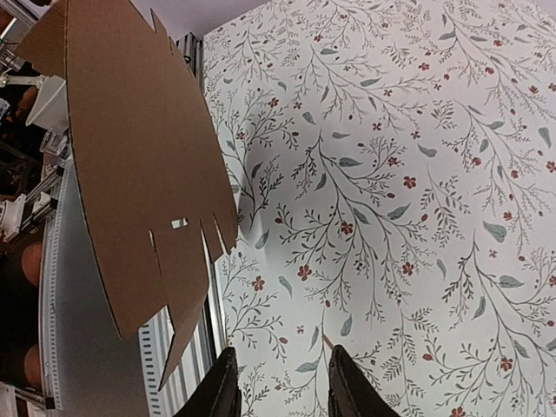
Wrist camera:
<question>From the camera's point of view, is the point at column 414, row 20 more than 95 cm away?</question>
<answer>no</answer>
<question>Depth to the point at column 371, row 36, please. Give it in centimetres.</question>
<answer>44.1</answer>
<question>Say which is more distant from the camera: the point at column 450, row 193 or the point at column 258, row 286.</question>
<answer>point at column 258, row 286</answer>
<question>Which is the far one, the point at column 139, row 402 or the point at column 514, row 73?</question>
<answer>point at column 139, row 402</answer>
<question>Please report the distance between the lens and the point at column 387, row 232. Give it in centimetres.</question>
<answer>32.9</answer>
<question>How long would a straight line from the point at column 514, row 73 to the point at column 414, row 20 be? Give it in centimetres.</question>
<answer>20.1</answer>
